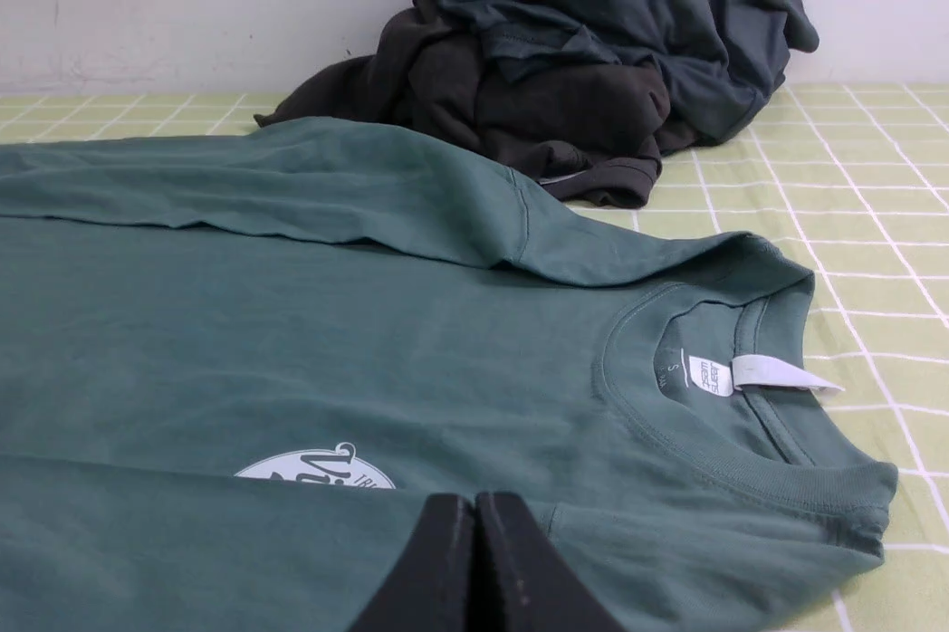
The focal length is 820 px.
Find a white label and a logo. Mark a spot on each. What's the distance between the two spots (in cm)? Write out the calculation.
White label: at (709, 374), depth: about 37.7 cm
Logo: at (319, 467), depth: about 33.9 cm
Gap across the image: about 17.7 cm
Depth gap = 37.7 - 33.9 = 3.8 cm
Distance = sqrt(gap across the image^2 + depth gap^2) = sqrt(17.7^2 + 3.8^2) = 18.1 cm
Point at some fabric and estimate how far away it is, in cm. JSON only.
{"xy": [303, 304], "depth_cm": 44.4}
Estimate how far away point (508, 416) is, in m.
0.360
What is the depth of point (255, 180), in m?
0.526
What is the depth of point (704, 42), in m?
0.543
